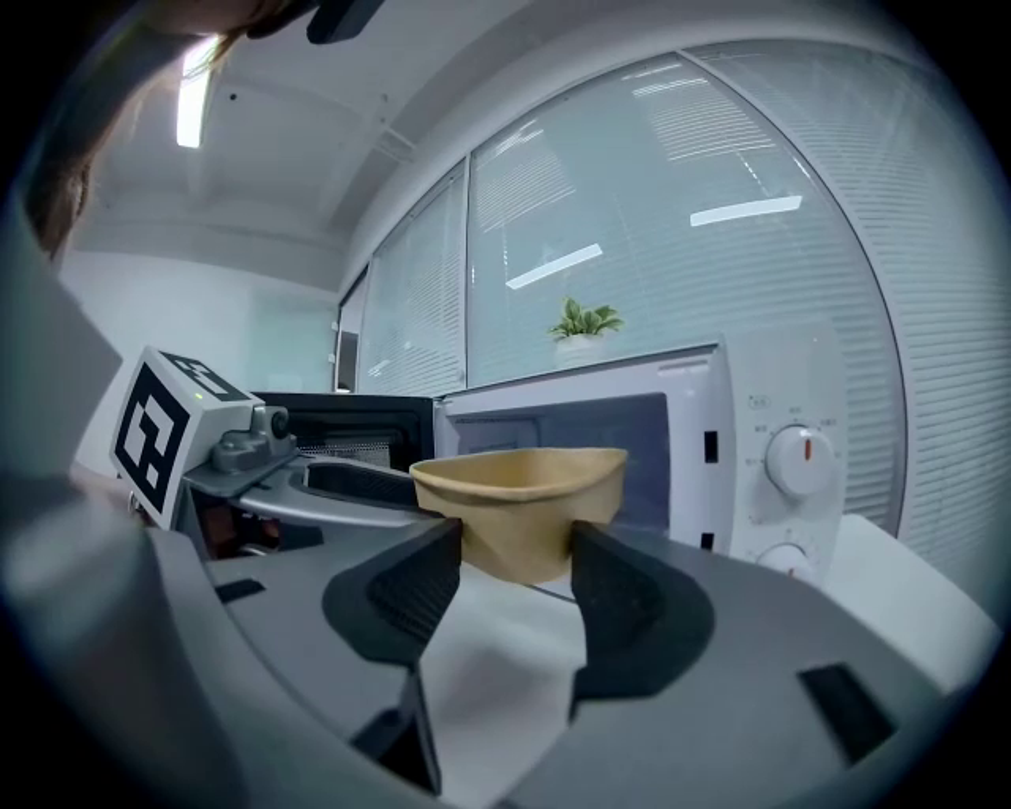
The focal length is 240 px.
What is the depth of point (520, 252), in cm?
65.4
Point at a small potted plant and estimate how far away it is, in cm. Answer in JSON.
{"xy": [577, 335], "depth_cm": 25.2}
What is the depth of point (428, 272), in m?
0.971
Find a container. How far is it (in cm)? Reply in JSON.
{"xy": [517, 501], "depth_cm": 9.2}
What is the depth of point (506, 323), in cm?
67.2
